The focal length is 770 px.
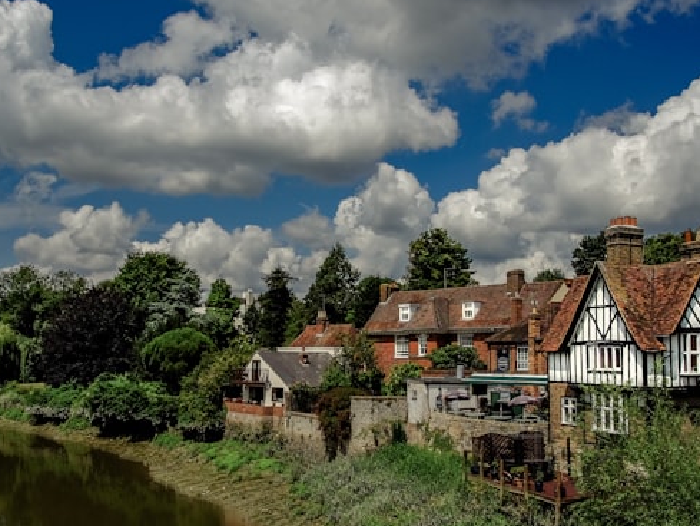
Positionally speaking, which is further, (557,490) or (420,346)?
(420,346)

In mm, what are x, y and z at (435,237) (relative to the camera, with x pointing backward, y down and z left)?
(-70570, -2297, -7715)

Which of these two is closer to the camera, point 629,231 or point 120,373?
point 629,231

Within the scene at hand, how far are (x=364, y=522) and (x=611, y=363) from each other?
10.4 m

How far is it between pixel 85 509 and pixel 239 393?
46.1 ft

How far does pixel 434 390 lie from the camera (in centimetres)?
3338

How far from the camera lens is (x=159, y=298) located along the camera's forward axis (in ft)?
236

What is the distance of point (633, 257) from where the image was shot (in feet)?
95.4

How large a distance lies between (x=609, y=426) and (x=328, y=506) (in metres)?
11.1

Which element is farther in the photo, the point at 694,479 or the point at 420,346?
the point at 420,346

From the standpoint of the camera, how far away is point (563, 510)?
2348 centimetres

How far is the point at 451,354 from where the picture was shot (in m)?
42.7

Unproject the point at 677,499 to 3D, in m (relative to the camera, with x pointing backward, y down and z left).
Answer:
(-18.56, 5.59, -7.70)

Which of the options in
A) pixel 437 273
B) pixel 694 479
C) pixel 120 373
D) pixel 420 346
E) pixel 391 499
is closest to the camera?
pixel 694 479

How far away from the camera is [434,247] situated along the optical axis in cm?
7025

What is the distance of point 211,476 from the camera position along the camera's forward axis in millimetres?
39406

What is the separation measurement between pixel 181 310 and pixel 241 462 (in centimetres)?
3068

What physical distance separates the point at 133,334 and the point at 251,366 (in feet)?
68.0

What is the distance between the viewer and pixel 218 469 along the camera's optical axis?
4011 centimetres

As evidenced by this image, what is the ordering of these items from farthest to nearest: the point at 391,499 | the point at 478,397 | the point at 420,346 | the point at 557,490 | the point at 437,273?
the point at 437,273 → the point at 420,346 → the point at 478,397 → the point at 391,499 → the point at 557,490

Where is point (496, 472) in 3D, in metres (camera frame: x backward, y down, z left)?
(-27.31, 7.36, -5.09)

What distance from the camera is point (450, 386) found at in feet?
111

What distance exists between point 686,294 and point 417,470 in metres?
11.7
